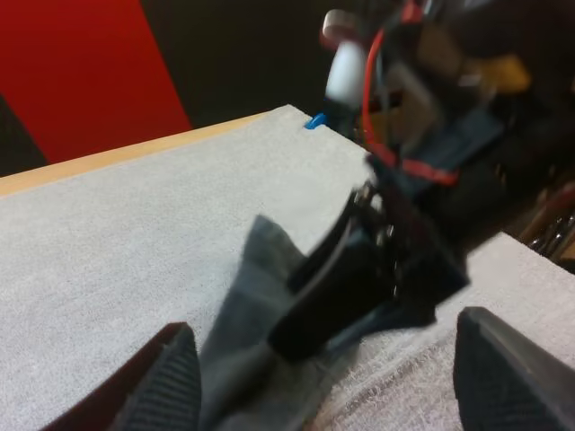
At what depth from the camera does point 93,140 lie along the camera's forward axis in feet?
3.529

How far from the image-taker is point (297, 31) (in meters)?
1.237

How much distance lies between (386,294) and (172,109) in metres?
1.001

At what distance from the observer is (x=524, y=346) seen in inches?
3.37

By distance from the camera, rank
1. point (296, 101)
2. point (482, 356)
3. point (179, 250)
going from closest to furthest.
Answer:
point (482, 356) < point (179, 250) < point (296, 101)

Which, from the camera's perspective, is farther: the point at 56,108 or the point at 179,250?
the point at 56,108

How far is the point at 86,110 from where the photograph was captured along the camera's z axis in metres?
1.027

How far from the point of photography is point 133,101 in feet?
3.534

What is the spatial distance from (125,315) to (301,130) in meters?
0.428

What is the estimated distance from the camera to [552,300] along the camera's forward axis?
581mm

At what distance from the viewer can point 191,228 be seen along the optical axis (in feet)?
1.891

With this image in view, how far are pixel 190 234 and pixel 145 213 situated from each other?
57mm

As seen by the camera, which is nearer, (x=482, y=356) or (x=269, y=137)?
(x=482, y=356)

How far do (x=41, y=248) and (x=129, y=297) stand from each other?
0.105 metres

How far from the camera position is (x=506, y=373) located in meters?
0.084

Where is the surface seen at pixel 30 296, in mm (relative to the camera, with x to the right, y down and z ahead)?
(-228, 60, 465)

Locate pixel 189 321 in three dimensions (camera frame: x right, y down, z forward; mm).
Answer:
(-95, 82, 472)

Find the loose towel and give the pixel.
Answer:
(241,314)
